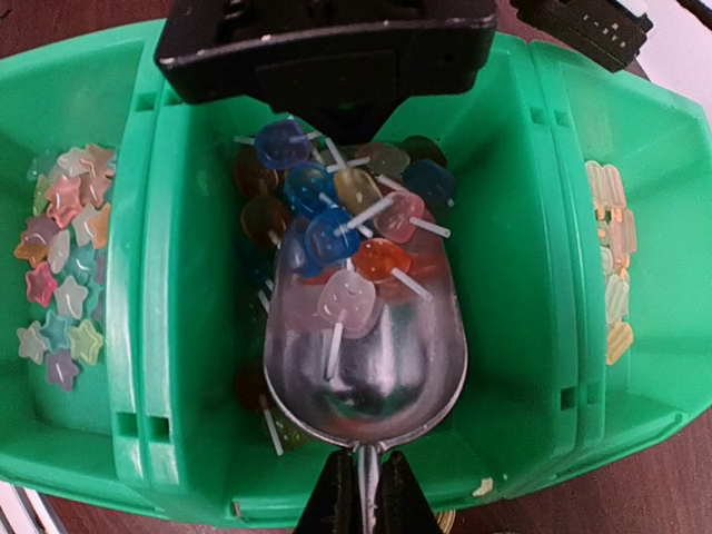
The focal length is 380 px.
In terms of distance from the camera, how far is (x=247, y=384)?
0.473ft

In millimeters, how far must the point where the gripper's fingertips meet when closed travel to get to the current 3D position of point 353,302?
49

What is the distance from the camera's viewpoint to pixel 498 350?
0.131 meters

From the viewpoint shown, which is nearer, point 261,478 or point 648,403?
point 261,478

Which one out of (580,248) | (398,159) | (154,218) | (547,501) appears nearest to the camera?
(154,218)

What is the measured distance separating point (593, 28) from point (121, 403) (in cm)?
16.7

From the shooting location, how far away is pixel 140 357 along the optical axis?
0.250 feet

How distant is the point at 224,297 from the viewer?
0.431 feet

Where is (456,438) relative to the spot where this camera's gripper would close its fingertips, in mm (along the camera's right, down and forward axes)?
(41, 24, 62)

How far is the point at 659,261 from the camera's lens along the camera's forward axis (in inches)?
6.61

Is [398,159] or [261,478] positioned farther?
[398,159]

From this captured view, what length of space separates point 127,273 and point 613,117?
0.199 meters

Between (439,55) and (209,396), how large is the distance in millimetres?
110

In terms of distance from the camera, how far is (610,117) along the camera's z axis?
0.142 m

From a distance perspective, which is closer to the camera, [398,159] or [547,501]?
[398,159]

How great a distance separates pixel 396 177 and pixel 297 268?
0.202 ft

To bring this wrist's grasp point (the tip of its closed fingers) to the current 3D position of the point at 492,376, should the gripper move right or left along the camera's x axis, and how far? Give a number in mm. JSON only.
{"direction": "right", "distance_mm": 48}

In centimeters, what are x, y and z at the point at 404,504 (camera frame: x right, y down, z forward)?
(0.9, 4.8, 6.5)

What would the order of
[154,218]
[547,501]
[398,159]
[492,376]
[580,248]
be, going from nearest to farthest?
[154,218] → [580,248] → [492,376] → [398,159] → [547,501]

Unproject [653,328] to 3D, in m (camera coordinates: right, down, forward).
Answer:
(0.167, 0.037, 0.169)

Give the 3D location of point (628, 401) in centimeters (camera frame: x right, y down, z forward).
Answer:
(15.4, 7.9, 17.1)

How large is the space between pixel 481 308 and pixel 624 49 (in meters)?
0.111

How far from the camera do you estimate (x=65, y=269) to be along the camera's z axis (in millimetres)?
141

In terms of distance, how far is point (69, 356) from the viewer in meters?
0.136

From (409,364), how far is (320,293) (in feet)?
0.114

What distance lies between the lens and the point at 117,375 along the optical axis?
7.4 cm

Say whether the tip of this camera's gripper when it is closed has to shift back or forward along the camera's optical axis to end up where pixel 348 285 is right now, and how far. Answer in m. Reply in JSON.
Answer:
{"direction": "forward", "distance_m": 0.025}
